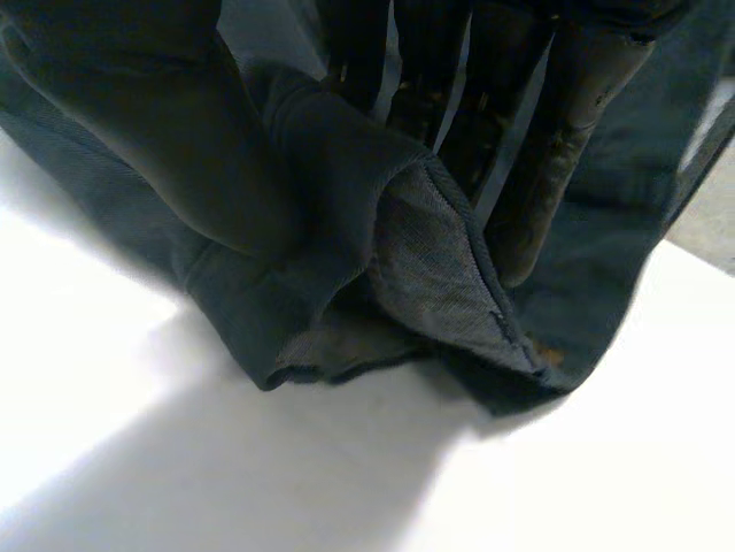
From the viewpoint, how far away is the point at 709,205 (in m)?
0.507

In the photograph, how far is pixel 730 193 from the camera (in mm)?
494

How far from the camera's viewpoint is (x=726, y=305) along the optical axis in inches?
15.41

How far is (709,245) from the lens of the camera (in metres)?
0.518
